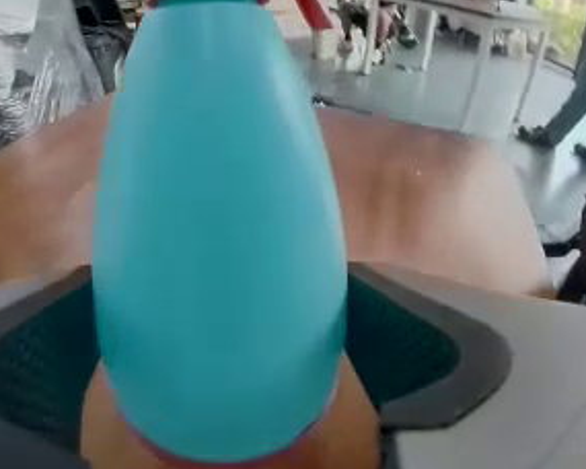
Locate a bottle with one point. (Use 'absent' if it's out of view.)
[221, 214]
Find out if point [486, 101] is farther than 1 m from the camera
Yes.
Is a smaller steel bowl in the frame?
No.
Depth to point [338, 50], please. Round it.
2.8 m.
